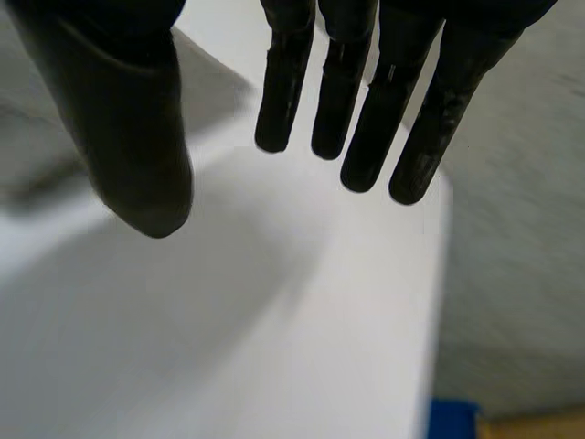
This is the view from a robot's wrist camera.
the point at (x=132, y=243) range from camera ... 177 millimetres
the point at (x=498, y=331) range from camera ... 714 millimetres
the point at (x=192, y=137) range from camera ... 242 millimetres
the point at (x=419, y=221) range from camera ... 435 millimetres
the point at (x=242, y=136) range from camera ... 279 millimetres
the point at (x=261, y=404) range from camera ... 185 millimetres
